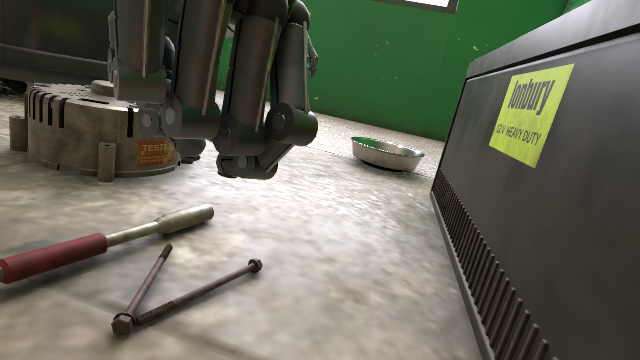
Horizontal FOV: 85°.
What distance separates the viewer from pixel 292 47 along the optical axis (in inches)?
6.58

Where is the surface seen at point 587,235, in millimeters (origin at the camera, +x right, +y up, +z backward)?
(109, -23, -143)

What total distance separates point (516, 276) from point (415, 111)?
1.401 meters

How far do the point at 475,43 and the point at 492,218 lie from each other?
54.39 inches

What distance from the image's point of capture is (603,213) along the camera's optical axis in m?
0.137

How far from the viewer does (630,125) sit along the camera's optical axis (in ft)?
0.440

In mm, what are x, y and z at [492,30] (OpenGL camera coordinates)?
(681, 590, -1386)

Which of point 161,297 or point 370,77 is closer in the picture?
point 161,297

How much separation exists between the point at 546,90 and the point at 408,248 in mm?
182

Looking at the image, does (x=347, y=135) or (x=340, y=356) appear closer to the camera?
(x=340, y=356)

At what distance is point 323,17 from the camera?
59.96 inches

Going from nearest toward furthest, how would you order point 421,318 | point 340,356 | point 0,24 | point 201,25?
point 201,25, point 340,356, point 421,318, point 0,24

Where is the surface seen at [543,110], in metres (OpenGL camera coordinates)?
(0.137, 0.043, -0.215)

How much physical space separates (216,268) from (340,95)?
1.416 metres

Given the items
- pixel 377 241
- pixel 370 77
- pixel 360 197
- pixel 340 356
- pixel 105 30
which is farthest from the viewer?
pixel 370 77

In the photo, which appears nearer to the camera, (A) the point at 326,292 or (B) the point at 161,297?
(B) the point at 161,297

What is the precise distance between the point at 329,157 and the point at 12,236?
1.695 feet

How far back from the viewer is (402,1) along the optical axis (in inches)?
58.46

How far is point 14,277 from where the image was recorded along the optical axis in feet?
0.587

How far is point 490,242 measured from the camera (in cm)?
24.8

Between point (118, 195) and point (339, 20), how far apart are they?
1405 mm

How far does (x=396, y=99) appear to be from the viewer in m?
1.525

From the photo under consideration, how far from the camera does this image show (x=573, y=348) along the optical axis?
134 millimetres
